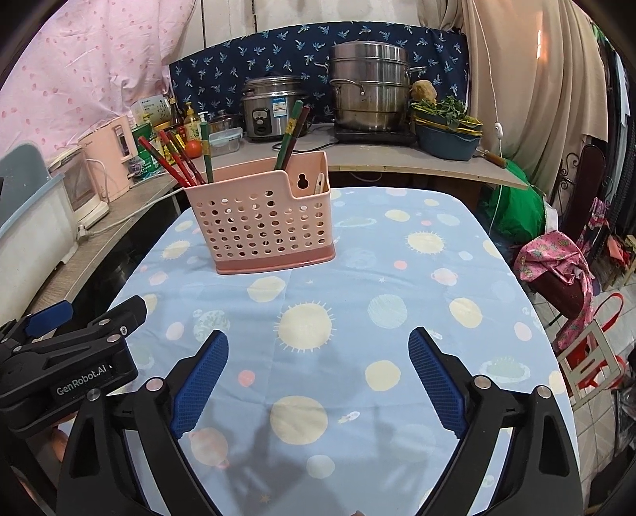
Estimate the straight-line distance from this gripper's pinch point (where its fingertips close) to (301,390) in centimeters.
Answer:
12.7

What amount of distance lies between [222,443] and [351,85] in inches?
34.37

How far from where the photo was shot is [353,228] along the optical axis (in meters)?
0.419

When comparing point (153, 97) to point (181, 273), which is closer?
point (181, 273)

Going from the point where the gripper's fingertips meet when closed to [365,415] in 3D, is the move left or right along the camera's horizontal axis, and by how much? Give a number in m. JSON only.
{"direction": "right", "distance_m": 0.041}

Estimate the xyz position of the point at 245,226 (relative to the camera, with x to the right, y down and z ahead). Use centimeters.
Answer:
(-9.8, -5.4, 31.1)

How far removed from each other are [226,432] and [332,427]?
10.2 centimetres

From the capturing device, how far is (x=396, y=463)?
0.155m

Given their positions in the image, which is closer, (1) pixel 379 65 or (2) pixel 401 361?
(2) pixel 401 361

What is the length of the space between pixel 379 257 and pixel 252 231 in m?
0.184

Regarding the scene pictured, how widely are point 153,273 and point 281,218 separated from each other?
0.893ft

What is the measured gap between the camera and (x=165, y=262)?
0.396 metres

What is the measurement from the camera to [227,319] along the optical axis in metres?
0.292

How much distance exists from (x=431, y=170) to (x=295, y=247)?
1.528 feet

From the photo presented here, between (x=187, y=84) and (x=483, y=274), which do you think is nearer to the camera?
(x=483, y=274)

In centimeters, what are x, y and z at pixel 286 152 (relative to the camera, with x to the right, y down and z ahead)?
(-3.7, -12.8, 25.3)

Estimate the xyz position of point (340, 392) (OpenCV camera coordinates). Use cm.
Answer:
(2.0, 12.2, 21.6)

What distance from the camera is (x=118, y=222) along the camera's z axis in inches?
15.63

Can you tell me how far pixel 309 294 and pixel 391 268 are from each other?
0.397 ft

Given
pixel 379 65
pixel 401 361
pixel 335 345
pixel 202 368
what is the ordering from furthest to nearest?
pixel 379 65 → pixel 335 345 → pixel 401 361 → pixel 202 368

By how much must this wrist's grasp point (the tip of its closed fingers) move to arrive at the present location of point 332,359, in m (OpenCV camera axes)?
(0.013, 0.060, 0.115)

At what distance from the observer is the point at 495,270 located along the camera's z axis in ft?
1.040

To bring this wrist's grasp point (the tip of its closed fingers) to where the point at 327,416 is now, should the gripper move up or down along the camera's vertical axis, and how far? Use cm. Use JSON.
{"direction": "down", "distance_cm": 10.2}

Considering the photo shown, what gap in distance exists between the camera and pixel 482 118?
2.489 feet

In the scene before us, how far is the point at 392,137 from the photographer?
2.322ft

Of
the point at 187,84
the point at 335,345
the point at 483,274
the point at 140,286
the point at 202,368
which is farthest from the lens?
the point at 187,84

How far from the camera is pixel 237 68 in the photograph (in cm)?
82.5
